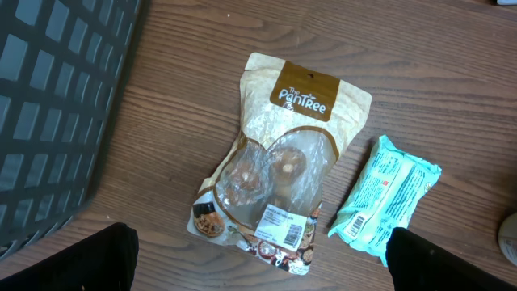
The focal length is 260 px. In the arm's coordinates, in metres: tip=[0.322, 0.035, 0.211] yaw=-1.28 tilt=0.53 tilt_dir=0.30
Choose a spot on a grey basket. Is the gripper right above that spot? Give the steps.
Grey basket: pixel (69, 40)
Spot straight below the gripper: (259, 190)
Gap right in the image ≈ -0.142 m
Gap up in the image ≈ 0.118 m
Image right, in the arm's axes = (cos(yaw), sin(yaw)) = (cos(-1.28), sin(-1.28)) = (0.287, -0.958)
Image up, in the arm's axes = (-sin(yaw), cos(yaw)) = (0.958, 0.287)
Move = gap right × image right + gap up × image up = -0.142 × (0.287, -0.958) + 0.118 × (0.958, 0.287) = (0.072, 0.170) m
New position = tip + move = (0.322, 0.035) + (0.072, 0.170) = (0.394, 0.205) m
Length of the move = √(0.072² + 0.170²) = 0.185 m
Lined up (within 0.02 m)? 0.185 ≥ 0.02, so no
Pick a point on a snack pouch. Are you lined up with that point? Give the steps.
Snack pouch: pixel (304, 109)
Spot straight below the gripper: (259, 190)
Gap right in the image ≈ 0.047 m
Gap up in the image ≈ 0.088 m
Image right, in the arm's axes = (cos(yaw), sin(yaw)) = (cos(-1.28), sin(-1.28)) = (0.287, -0.958)
Image up, in the arm's axes = (-sin(yaw), cos(yaw)) = (0.958, 0.287)
Move = gap right × image right + gap up × image up = 0.047 × (0.287, -0.958) + 0.088 × (0.958, 0.287) = (0.098, -0.020) m
New position = tip + move = (0.322, 0.035) + (0.098, -0.020) = (0.420, 0.015) m
Length of the move = √(0.098² + (-0.020)²) = 0.100 m
Lined up (within 0.02 m)? 0.100 ≥ 0.02, so no
